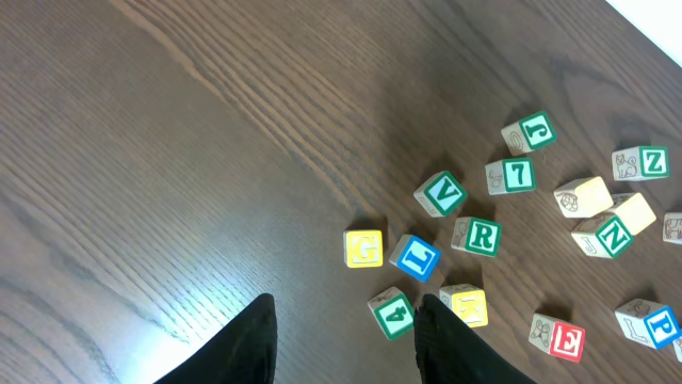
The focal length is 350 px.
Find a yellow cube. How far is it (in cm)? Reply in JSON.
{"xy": [363, 244], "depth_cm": 29.1}
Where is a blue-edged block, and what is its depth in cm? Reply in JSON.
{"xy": [416, 256], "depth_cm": 29.4}
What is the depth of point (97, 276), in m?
0.298
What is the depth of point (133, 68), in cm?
31.5
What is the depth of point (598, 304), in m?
0.338
